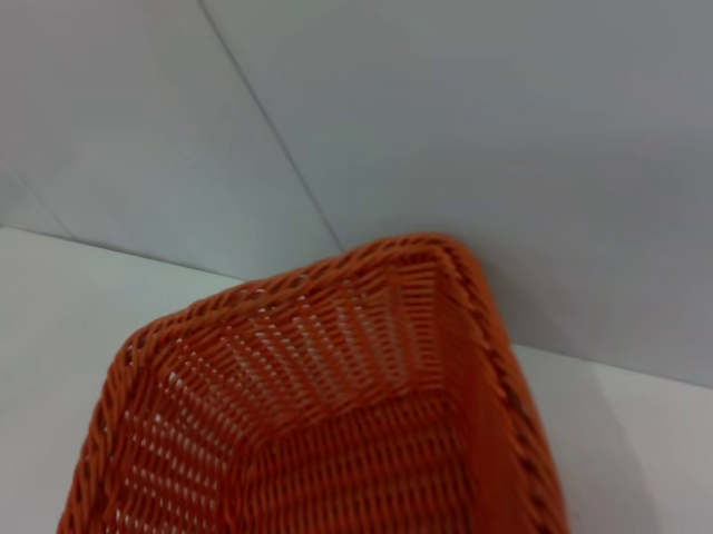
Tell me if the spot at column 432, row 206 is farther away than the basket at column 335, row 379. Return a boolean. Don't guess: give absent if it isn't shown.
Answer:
False
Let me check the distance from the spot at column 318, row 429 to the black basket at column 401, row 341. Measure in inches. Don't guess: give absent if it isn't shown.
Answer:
absent
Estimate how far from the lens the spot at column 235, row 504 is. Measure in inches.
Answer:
16.1
